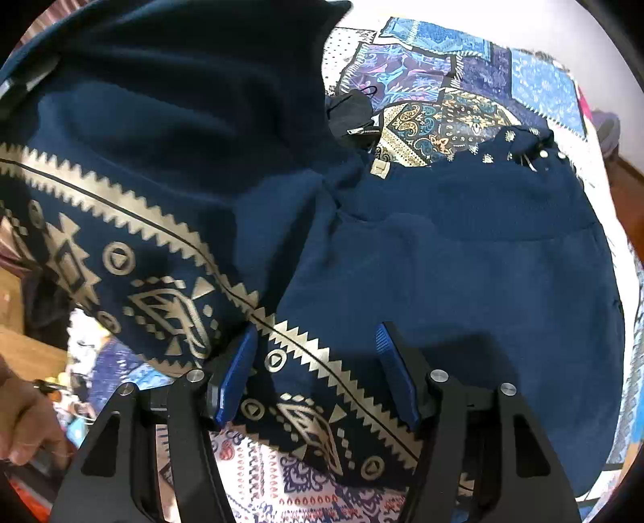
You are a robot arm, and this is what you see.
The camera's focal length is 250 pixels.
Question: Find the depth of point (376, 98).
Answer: That's 28.0 cm.

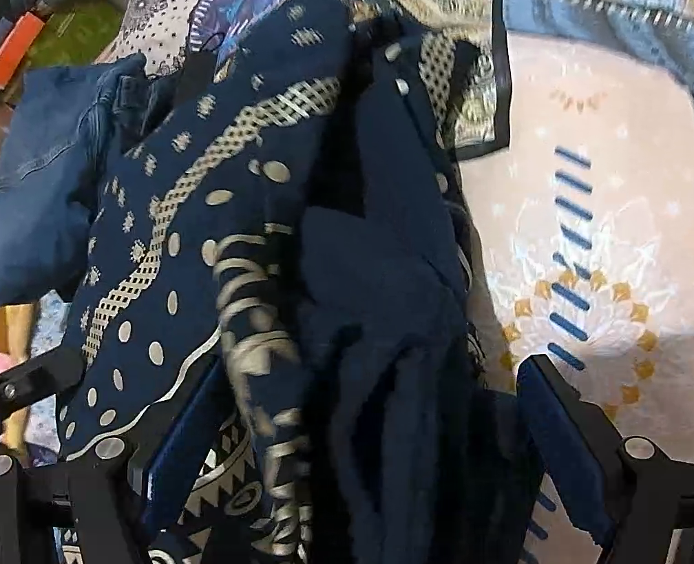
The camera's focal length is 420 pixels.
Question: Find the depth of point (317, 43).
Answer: That's 14.5 cm.

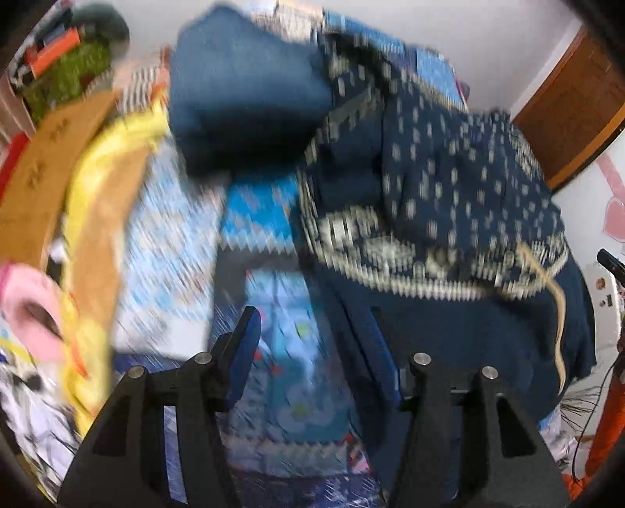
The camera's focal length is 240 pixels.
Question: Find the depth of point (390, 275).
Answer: That's 20.4 cm.

